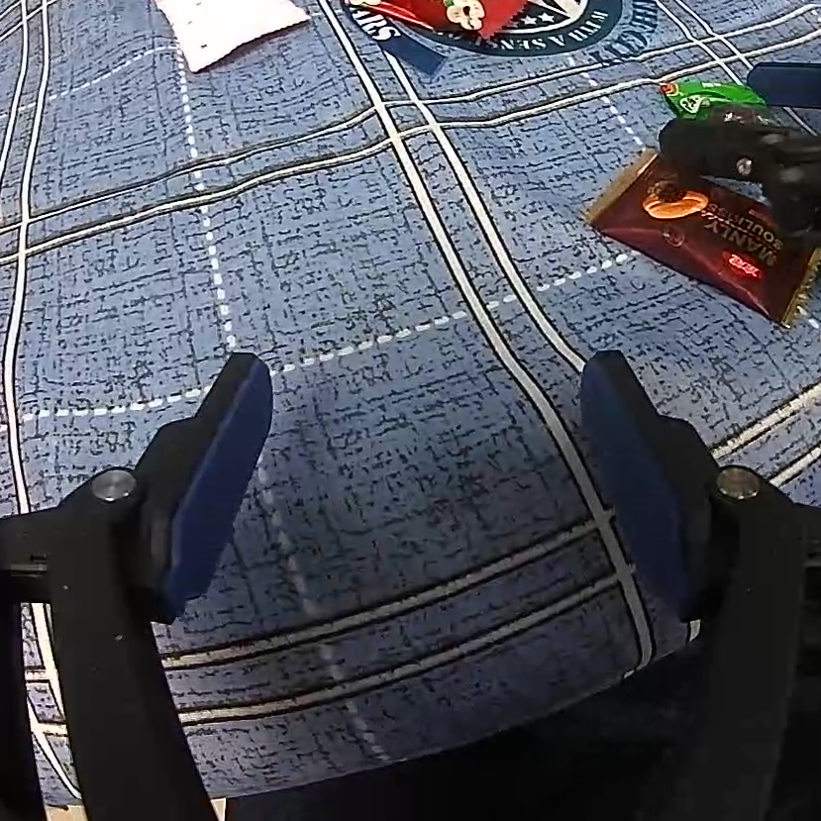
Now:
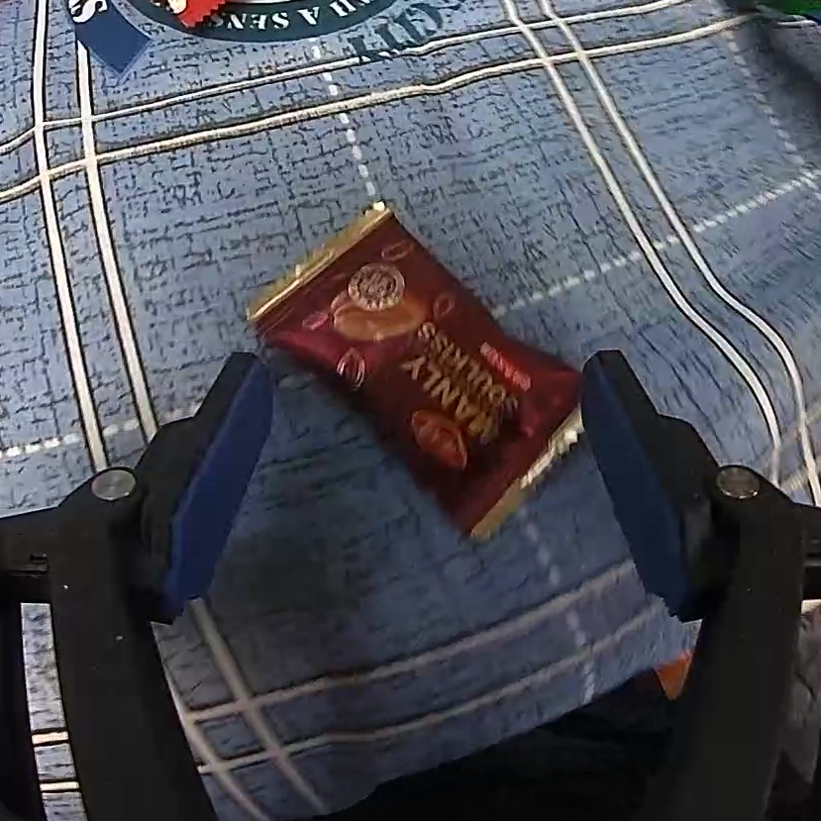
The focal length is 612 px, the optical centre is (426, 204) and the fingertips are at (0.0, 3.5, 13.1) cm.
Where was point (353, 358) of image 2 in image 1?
[672, 228]
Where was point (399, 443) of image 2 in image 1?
[720, 273]
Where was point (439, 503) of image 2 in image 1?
[753, 310]
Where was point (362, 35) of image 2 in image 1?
[598, 51]
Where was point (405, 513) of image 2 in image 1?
[733, 320]
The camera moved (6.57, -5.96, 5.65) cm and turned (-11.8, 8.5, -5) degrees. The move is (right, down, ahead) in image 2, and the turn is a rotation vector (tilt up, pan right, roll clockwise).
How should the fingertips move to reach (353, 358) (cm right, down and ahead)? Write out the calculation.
In image 1: (672, 228)
Lens distortion: small
Without the rotation = (672, 228) rotated by (11.8, -8.5, 5) degrees = (576, 120)
Parallax in y = 120 - 358 = -238 px
Pixels from centre = 120 - 204 = -84 px
Depth = (focal length · move down - pixels from centre · move ahead) / parallax = (612 · (-5.96) - (-84) · 5.65) / (-238) = (-3647.52 - (-474.6)) / (-238) = -3172.92 / (-238) = 13.3 cm
Right of the camera = (x - centre x) · depth / focal length = (353 - 426) · 13.3 / 612 = -1.6 cm
Down from the camera = (y - centre y) · depth / focal length = (358 - 204) · 13.3 / 612 = 3.3 cm
From the fingertips = (right, down, depth) - fingertips = (-1.6, 3.3, 13.3) - (0.0, 3.5, 13.1) = (-1.6, -0.2, 0.2) cm
Between the fingers? yes
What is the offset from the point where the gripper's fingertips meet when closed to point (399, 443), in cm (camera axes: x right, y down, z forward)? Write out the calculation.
In image 1: (720, 273)
Lens distortion: large, but it has little effect on this depth
Without the rotation = (720, 273) rotated by (11.8, -8.5, 5) degrees = (612, 166)
Parallax in y = 166 - 443 = -277 px
Pixels from centre = 166 - 204 = -38 px
Depth = (focal length · move down - pixels from centre · move ahead) / parallax = (612 · (-5.96) - (-38) · 5.65) / (-277) = (-3647.52 - (-214.7)) / (-277) = -3432.82 / (-277) = 12.4 cm
Right of the camera ≈ -0.6 cm
Down from the camera ≈ 5.1 cm
From the fingertips = (right, down, depth) - fingertips = (-0.6, 5.1, 12.4) - (0.0, 3.5, 13.1) = (-0.6, 1.6, -0.7) cm
Between the fingers? maybe
